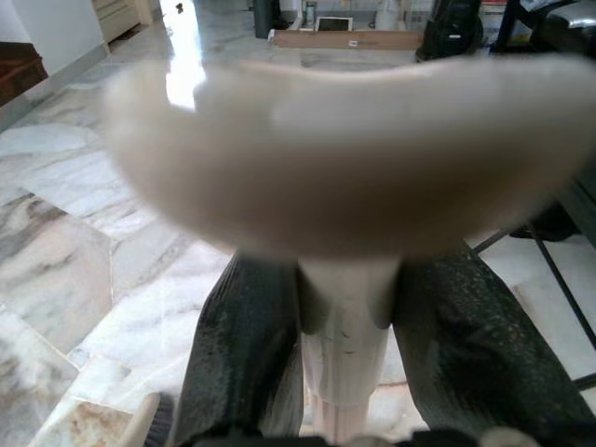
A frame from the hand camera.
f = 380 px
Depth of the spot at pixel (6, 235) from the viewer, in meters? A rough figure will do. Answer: 1.12 meters from the camera.
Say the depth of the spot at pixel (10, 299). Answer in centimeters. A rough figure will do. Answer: About 95 centimeters.
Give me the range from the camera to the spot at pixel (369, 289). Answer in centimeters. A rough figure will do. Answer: The spot at pixel (369, 289) sits about 8 centimeters away.
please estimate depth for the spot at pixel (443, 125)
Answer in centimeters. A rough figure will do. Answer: 6 centimeters, roughly.
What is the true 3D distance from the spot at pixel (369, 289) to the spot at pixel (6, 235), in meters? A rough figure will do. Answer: Somewhere around 1.38 meters.
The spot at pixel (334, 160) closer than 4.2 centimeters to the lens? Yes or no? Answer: no
